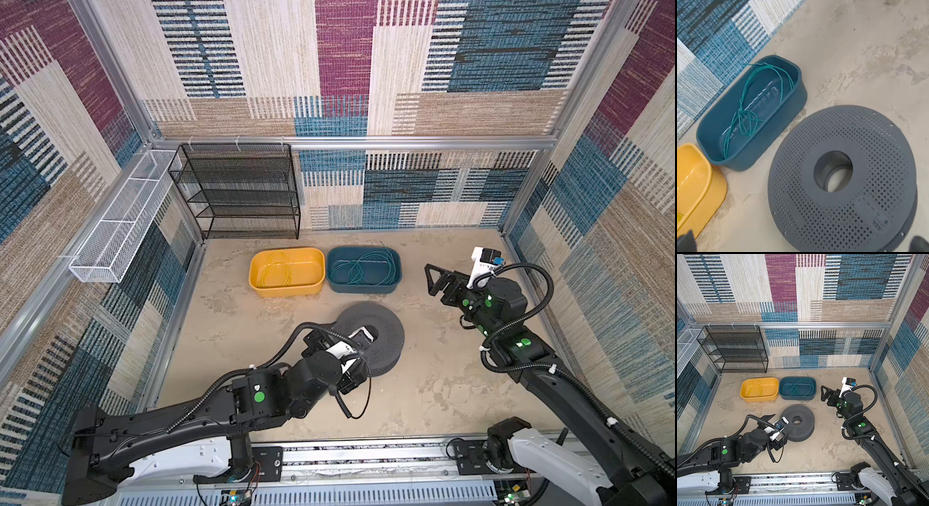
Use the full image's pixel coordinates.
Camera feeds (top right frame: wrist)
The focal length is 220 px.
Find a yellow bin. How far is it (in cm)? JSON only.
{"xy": [717, 186], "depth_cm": 40.9}
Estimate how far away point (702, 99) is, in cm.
65.8
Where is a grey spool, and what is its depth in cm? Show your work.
Position in the image: (838, 205)
Endpoints: (767, 185), (916, 185)
Size in the image = 916 - 767 = 149 px
Real size ≈ 19.5 cm
Depth = focal length · real size / size in the image = 220 · 19.5 / 149 = 28.8 cm
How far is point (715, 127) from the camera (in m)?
0.512
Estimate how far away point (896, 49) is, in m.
0.446
